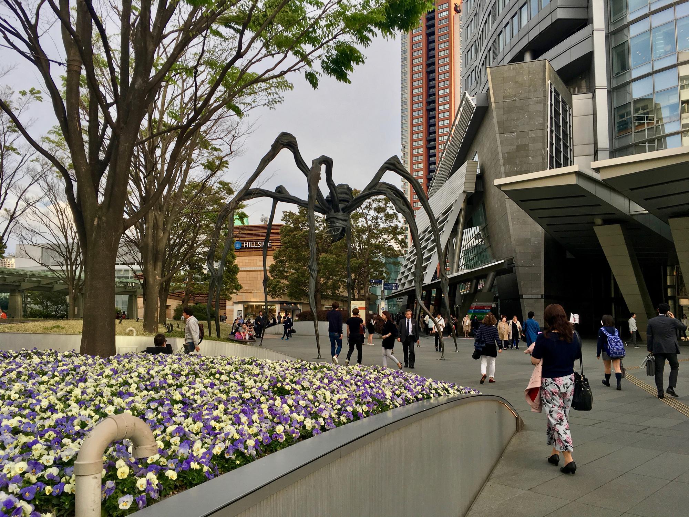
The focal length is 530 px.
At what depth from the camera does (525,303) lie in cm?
3169

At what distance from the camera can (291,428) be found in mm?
3531

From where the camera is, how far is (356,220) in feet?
130

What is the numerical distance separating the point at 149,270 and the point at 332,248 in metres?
22.9

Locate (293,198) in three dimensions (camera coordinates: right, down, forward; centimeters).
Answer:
(-84, -100, 880)

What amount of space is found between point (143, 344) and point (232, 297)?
2089 inches

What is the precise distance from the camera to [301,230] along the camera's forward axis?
4056 centimetres

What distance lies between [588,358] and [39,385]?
701 inches

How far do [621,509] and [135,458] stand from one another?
13.3 feet

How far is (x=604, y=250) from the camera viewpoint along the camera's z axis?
26.4 metres

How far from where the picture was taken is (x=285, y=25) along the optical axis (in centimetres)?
920

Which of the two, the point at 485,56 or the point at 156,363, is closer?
the point at 156,363

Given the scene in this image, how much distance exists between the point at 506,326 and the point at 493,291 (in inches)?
861

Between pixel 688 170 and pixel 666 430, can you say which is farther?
pixel 688 170

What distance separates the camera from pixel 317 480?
8.41 ft

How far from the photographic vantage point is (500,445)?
6234mm

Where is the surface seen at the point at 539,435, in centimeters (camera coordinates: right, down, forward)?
(260, 235, 711)

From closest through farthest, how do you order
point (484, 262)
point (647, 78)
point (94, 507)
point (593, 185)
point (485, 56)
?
1. point (94, 507)
2. point (593, 185)
3. point (647, 78)
4. point (484, 262)
5. point (485, 56)

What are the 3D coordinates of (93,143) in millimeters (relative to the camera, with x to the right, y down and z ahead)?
(-4486, -2045, 9539)

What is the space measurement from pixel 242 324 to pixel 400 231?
18.0m

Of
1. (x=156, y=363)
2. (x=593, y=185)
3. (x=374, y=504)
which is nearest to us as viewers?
(x=374, y=504)

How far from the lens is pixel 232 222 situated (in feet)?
29.2

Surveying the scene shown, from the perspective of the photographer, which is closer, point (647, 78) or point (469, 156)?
point (647, 78)
